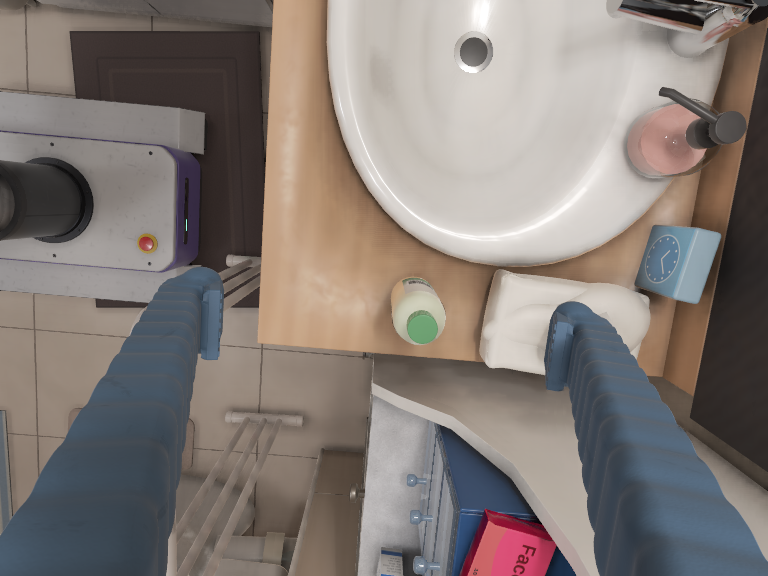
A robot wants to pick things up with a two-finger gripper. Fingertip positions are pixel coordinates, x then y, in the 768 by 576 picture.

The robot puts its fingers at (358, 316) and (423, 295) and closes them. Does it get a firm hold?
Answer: No

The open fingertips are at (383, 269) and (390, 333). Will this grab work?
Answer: No

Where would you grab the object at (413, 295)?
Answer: [[387, 329], [451, 309]]

